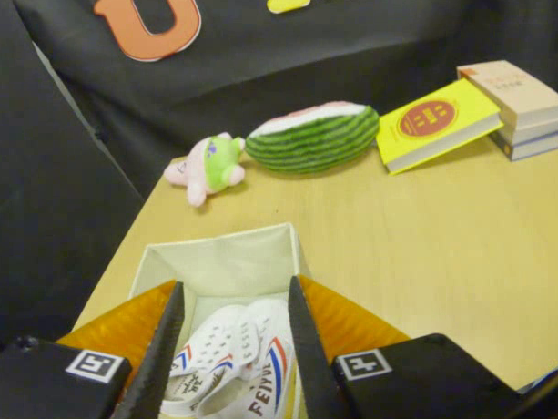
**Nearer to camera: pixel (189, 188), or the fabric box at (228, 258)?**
fabric box at (228, 258)

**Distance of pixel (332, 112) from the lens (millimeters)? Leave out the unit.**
579

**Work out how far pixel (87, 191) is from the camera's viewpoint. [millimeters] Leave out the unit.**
897

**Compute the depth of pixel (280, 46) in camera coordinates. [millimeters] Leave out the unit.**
695

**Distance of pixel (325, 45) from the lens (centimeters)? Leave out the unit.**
68.3

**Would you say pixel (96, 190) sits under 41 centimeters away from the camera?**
no

